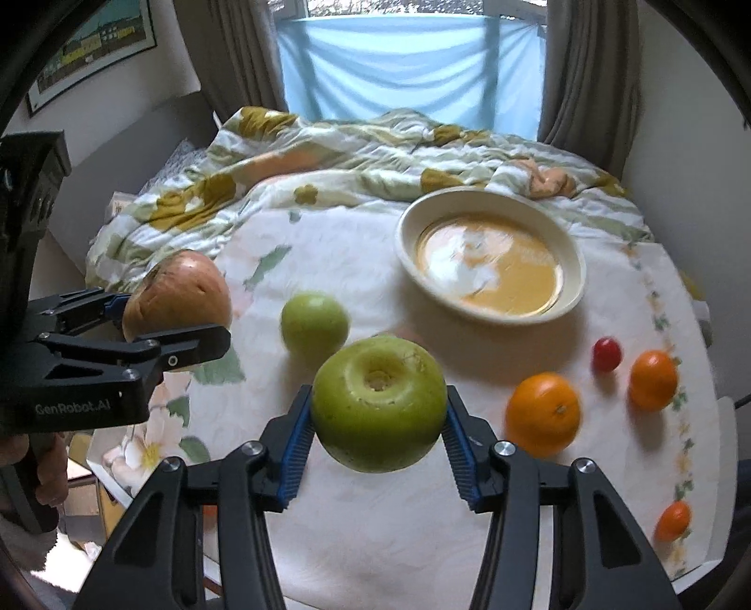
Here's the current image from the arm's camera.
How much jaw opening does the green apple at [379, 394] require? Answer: 1.9 in
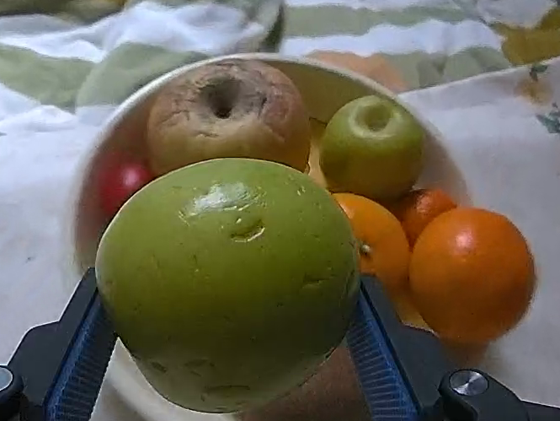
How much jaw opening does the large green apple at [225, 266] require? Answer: 1.9 in
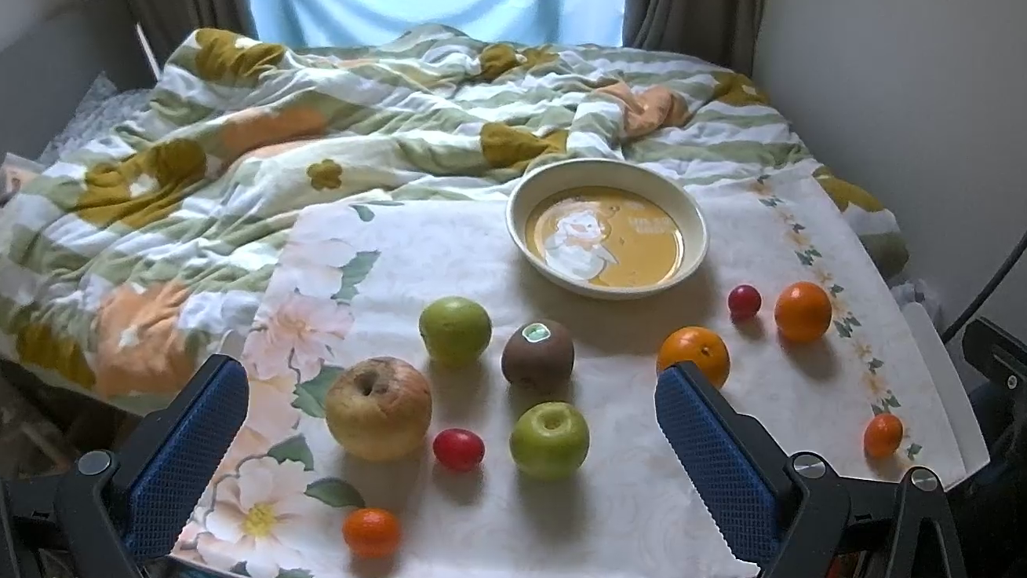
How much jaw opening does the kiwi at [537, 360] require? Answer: 2.0 in
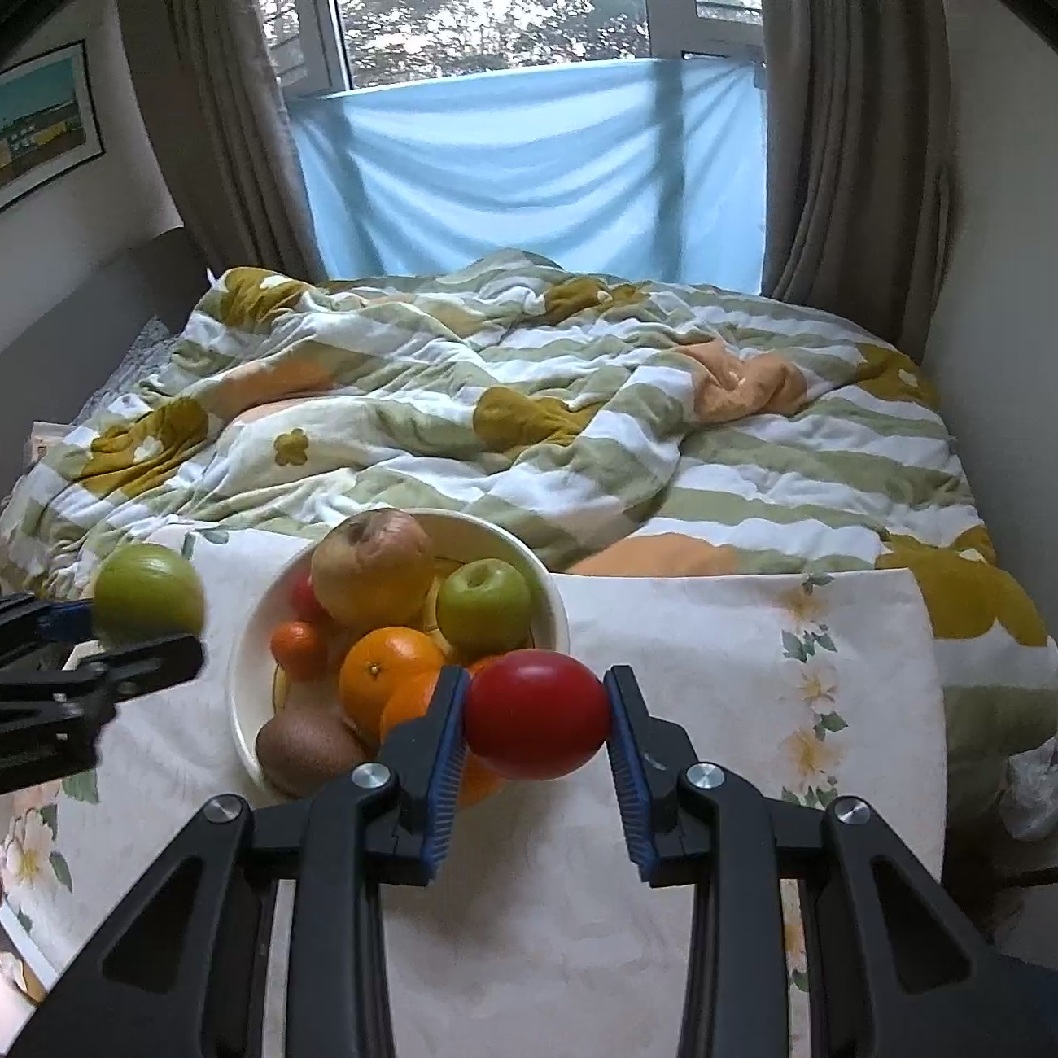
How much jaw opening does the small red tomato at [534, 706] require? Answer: 1.2 in
